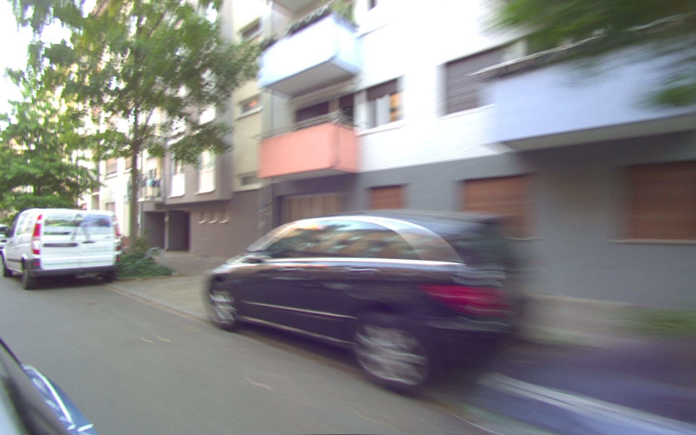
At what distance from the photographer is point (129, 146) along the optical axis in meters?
11.5

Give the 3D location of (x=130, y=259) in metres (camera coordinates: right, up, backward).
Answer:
(-6.50, -1.27, -11.09)

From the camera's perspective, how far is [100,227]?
9029 millimetres

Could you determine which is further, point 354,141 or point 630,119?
point 354,141

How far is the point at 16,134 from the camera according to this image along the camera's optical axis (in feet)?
65.6

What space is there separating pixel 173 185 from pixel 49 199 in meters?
8.05

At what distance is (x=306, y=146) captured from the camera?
9624mm

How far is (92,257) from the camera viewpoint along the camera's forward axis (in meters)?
8.91

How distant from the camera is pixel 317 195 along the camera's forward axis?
11.6m

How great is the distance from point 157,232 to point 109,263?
1256 centimetres

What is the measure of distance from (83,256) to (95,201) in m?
22.6

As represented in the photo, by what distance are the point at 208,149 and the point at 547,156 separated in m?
10.7

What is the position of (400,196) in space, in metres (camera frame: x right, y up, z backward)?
(1.46, 0.49, -9.17)

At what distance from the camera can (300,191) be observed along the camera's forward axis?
38.0 feet

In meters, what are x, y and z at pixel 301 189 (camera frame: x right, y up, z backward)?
(-1.30, 0.84, -11.58)

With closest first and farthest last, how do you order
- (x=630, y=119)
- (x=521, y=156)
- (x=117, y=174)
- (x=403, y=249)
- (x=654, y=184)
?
(x=403, y=249)
(x=630, y=119)
(x=654, y=184)
(x=521, y=156)
(x=117, y=174)

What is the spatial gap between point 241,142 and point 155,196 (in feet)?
19.8

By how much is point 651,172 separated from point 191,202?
1488 cm

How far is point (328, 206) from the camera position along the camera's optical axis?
1130cm

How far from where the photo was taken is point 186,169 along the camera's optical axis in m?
15.7

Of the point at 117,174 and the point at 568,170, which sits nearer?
the point at 568,170

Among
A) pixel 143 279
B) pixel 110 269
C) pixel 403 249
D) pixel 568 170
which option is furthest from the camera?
pixel 143 279

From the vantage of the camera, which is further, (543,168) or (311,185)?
(311,185)
